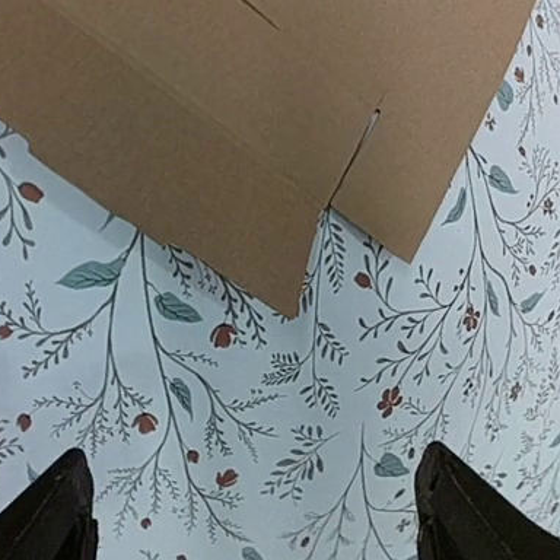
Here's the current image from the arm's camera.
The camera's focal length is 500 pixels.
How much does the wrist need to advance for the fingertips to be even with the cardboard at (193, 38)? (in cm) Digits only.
16.6
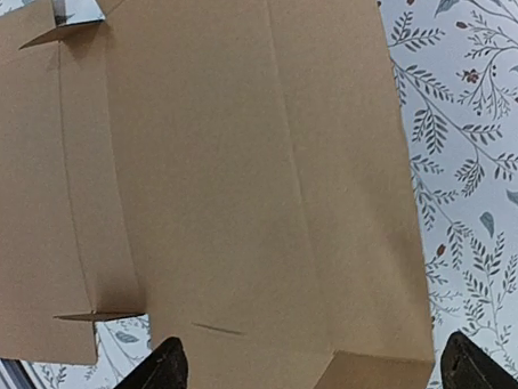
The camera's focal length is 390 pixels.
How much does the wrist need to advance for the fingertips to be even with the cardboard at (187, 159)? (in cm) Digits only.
15.4
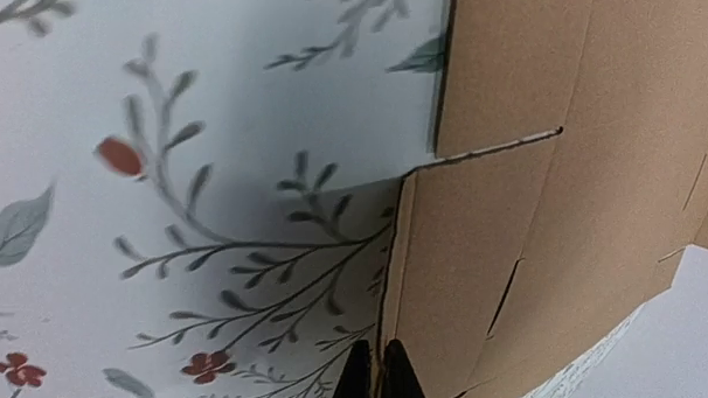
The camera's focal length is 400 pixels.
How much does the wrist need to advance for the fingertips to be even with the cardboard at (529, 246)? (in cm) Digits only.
5.8
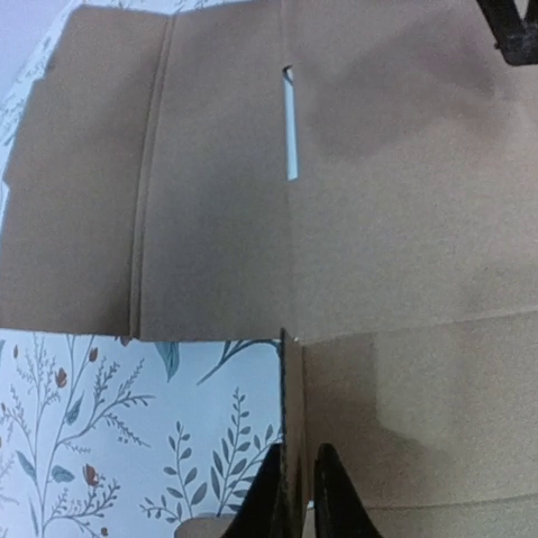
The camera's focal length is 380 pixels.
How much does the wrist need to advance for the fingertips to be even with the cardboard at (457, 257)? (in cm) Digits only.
4.8
